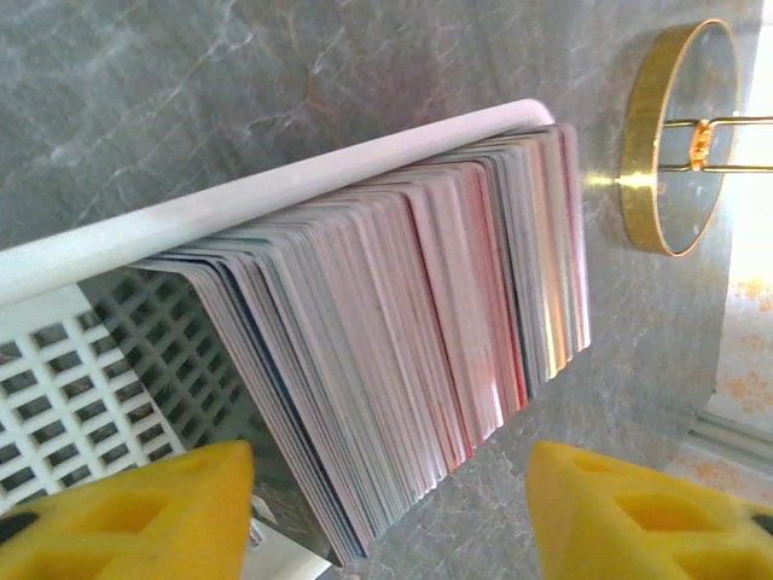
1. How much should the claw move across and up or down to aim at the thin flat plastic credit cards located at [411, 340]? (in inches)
0.2 inches to the right and 0.4 inches up
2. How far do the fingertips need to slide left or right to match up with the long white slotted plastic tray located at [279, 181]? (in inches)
0.9 inches to the left
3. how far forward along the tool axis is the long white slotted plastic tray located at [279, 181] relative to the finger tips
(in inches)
1.2 inches
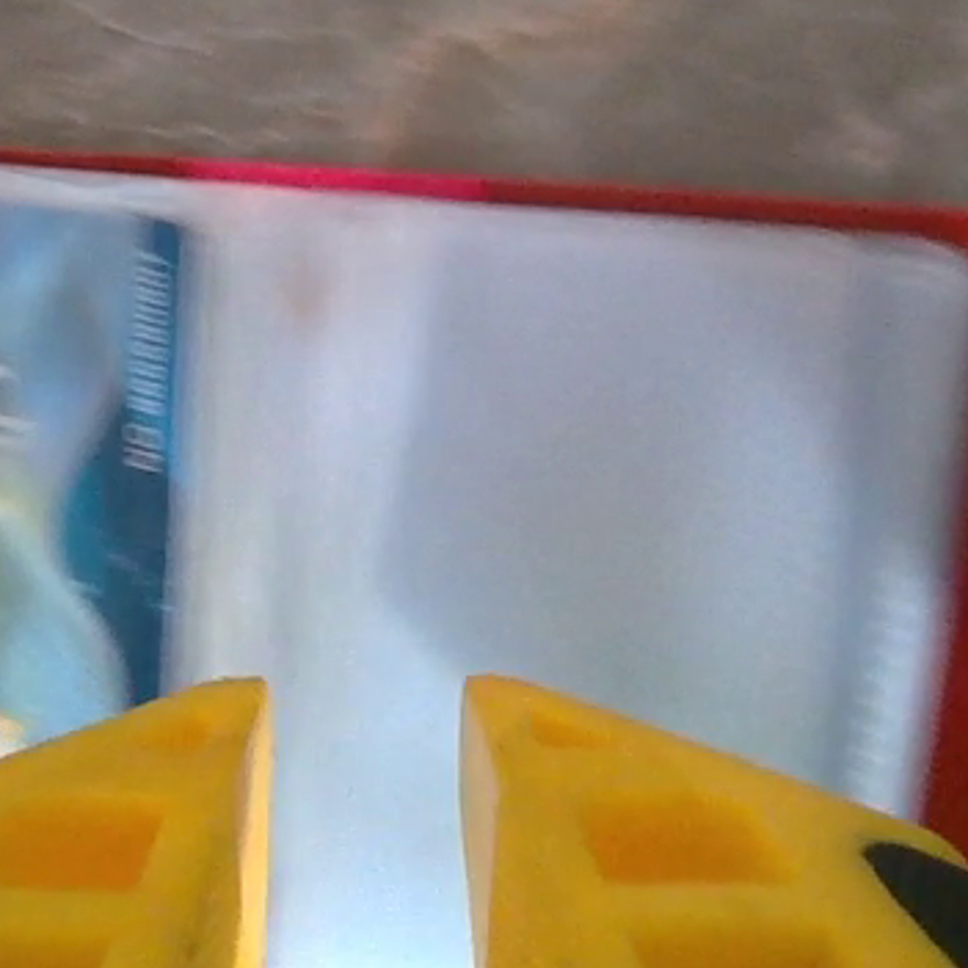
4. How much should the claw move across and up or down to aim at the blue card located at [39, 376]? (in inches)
1.6 inches to the left and 0.3 inches up
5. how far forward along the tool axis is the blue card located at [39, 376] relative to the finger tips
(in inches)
2.0 inches
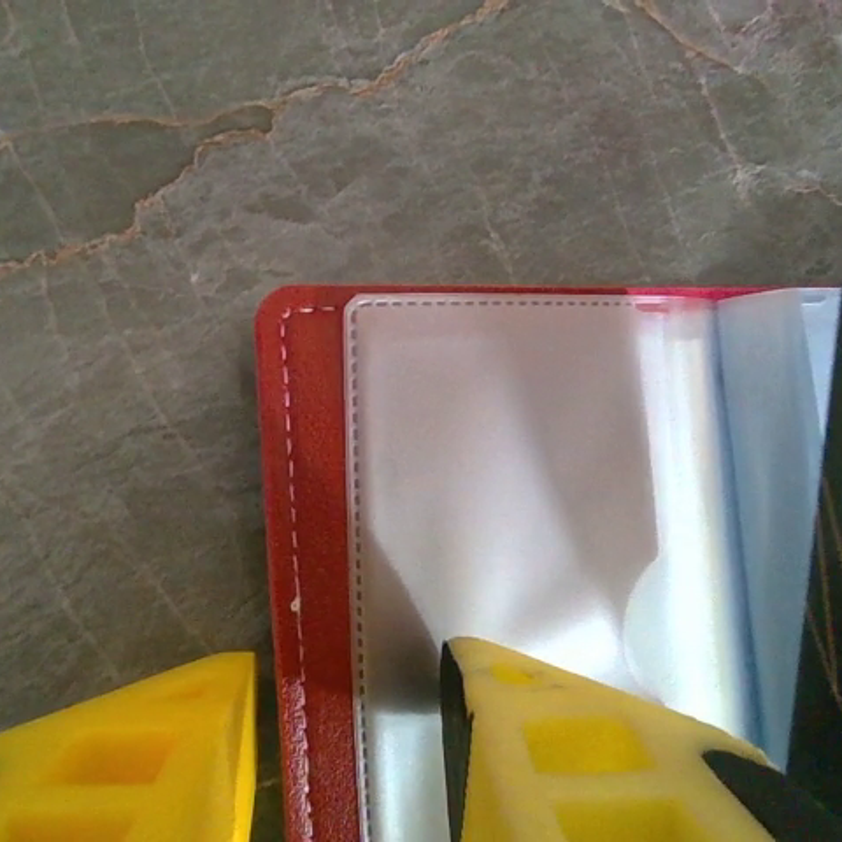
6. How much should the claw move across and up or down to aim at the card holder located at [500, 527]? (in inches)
0.8 inches to the right and 0.7 inches up
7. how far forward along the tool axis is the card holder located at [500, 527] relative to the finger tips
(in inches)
0.4 inches
